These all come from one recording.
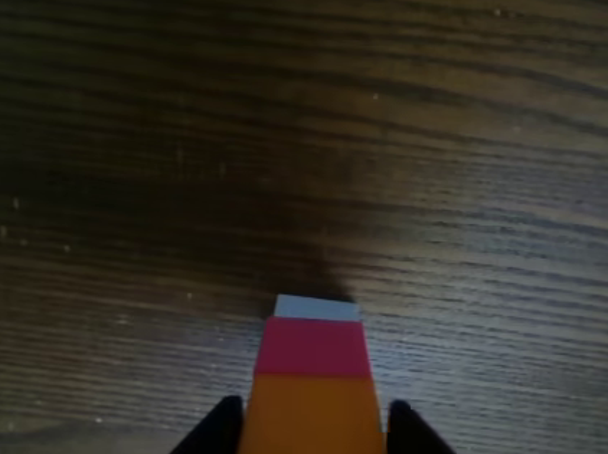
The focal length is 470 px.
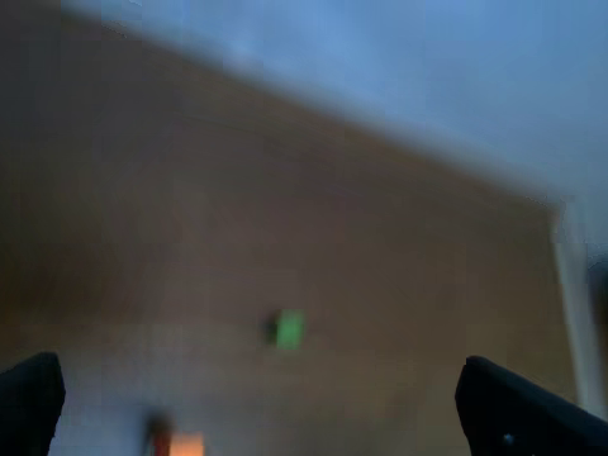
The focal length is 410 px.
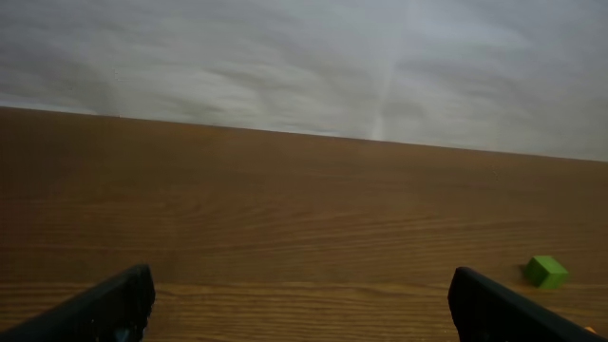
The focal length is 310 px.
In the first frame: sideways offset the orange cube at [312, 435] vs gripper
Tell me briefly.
1 mm right, roughly.
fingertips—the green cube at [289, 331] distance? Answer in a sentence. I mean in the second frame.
Distance is 377 mm.
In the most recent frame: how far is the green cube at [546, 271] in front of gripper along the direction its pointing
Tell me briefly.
Around 209 mm to go.
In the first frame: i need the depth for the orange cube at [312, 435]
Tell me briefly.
Somewhere near 88 mm.
